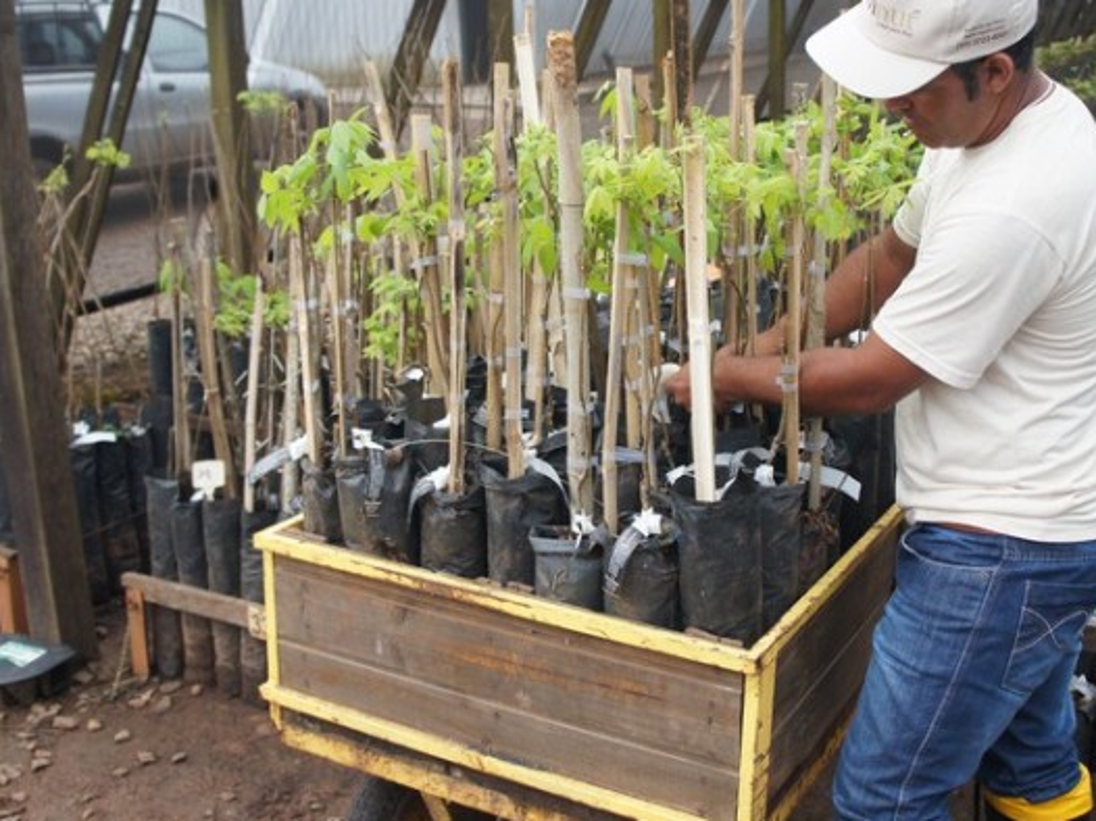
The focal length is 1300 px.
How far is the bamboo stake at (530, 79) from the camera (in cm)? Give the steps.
Edge pixels: (521, 32), (533, 126)
Actual size ≈ 19.0 cm
Size in pixels = √((533 - 521)² + (126 - 32)²) = 95 px
Distance = focal length · actual size / size in pixels = 1300 · 19.0 / 95 = 260.0 cm
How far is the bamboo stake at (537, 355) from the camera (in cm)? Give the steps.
Edge pixels: (539, 263), (530, 447)
Actual size ≈ 35.2 cm
Size in pixels = √((539 - 530)² + (447 - 263)²) = 184 px
Distance = focal length · actual size / size in pixels = 1300 · 35.2 / 184 = 248.7 cm
